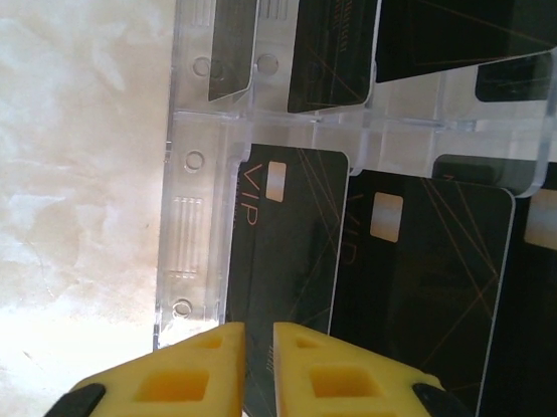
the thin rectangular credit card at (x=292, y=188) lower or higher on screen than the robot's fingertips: Higher.
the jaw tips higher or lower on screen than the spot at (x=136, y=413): Higher.
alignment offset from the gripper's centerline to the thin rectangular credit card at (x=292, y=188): Right: 9 mm, up: 27 mm.
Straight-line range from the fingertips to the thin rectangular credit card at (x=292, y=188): 40 mm.
